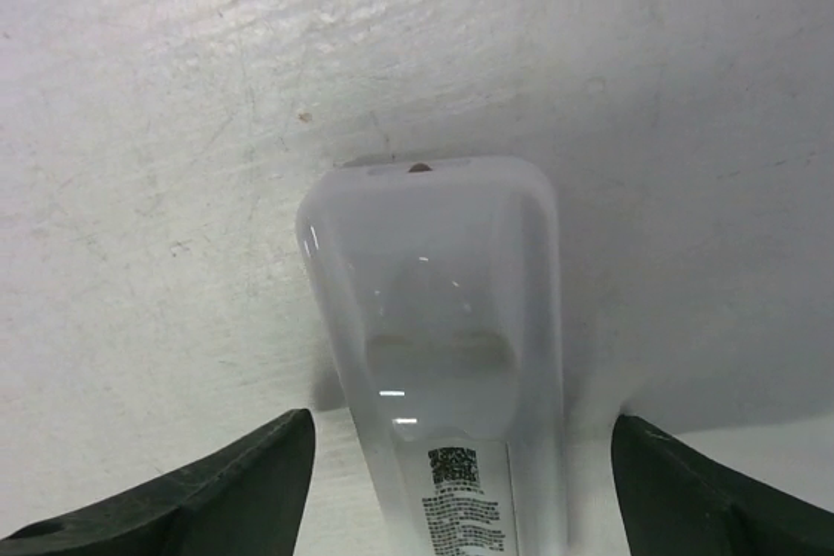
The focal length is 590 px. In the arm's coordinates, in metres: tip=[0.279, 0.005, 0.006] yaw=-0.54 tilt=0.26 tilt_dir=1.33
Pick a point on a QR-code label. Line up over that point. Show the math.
QR-code label: at (451, 463)
Going straight down, the gripper lands at: (461, 424)
Offset right in the image: about -0.001 m
Offset up in the image: about 0.005 m, ignoring height (the point only appears below the landing spot because of the viewpoint)
Image right, in the arm's axes = (cos(yaw), sin(yaw)) = (cos(-0.54), sin(-0.54)) = (0.858, -0.514)
Image up, in the arm's axes = (-sin(yaw), cos(yaw)) = (0.514, 0.858)
Move = offset right * image right + offset up * image up = -0.001 * (0.858, -0.514) + 0.005 * (0.514, 0.858) = (0.002, 0.005) m
Target = tip + move = (0.279, 0.005) + (0.002, 0.005) = (0.281, 0.010) m
Distance to move = sqrt(0.002^2 + 0.005^2) = 0.005 m
Lined up to begin with (within 0.02 m)? 0.005 < 0.02, so yes
